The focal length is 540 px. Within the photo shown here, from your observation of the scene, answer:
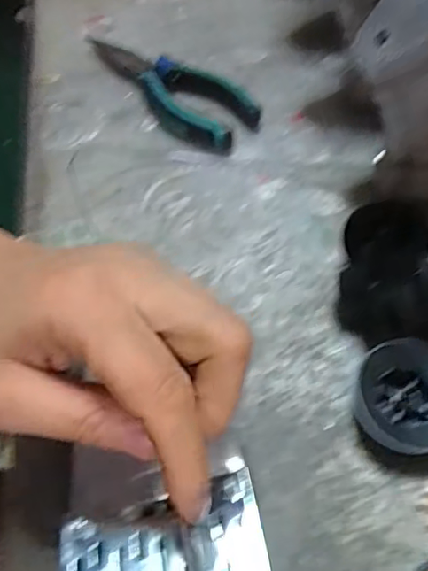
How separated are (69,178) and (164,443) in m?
0.233

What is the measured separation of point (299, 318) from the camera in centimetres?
29.5

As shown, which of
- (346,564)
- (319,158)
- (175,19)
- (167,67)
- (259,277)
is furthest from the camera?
(175,19)

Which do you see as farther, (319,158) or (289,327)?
(319,158)

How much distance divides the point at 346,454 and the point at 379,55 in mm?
191

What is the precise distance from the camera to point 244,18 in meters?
0.425

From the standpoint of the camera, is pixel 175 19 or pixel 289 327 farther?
pixel 175 19

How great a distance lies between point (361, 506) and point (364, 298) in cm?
9.8

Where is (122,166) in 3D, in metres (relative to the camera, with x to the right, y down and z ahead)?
(-0.061, -0.079, 0.355)

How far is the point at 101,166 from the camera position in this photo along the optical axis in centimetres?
35.7

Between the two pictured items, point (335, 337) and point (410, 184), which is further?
point (410, 184)

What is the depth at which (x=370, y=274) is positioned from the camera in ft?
0.895

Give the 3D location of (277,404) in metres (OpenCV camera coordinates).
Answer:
(0.032, 0.057, 0.275)

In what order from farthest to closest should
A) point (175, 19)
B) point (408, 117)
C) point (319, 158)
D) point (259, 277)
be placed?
point (175, 19) → point (319, 158) → point (259, 277) → point (408, 117)

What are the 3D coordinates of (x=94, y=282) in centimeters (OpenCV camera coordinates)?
(-3.7, -0.1, 17.0)

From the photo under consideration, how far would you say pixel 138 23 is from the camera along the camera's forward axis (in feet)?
1.422

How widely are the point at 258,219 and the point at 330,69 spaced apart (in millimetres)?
151

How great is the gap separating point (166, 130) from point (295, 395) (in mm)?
194

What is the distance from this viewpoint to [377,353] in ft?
0.857

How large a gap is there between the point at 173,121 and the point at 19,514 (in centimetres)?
24.0

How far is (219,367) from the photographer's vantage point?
0.585 feet

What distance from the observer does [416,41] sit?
0.233 meters

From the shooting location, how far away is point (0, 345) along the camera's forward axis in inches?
6.90
